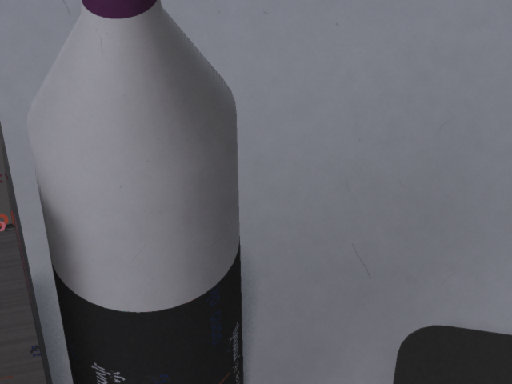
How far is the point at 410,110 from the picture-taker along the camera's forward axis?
2.961 feet

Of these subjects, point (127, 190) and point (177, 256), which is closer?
point (127, 190)

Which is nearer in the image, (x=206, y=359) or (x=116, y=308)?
(x=116, y=308)

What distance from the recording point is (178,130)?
52.6 cm

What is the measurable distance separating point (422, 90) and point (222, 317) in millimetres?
353

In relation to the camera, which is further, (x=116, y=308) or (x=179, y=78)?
(x=116, y=308)

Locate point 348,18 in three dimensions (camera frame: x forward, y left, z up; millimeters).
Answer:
(972, -68, 127)

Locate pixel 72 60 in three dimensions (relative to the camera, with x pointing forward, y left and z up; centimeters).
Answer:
(52.1, 7.2, 5.2)

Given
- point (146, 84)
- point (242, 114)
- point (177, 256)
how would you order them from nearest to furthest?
point (146, 84), point (177, 256), point (242, 114)

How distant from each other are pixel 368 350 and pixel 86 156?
28.9 centimetres

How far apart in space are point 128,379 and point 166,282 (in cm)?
7.1

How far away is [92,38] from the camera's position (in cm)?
51.1

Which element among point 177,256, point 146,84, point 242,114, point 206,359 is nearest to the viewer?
point 146,84

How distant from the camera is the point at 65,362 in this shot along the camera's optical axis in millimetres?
756

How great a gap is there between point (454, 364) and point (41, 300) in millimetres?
245

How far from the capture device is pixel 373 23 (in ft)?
3.18

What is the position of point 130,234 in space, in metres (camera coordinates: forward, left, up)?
(0.546, 0.052, -0.018)

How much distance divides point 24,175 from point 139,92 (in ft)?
1.19

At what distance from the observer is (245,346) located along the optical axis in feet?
2.50

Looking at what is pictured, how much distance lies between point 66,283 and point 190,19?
1.372 feet

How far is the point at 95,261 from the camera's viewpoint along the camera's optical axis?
22.15 inches

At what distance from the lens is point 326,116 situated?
89.9 centimetres

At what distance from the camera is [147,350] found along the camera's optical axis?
0.60 m
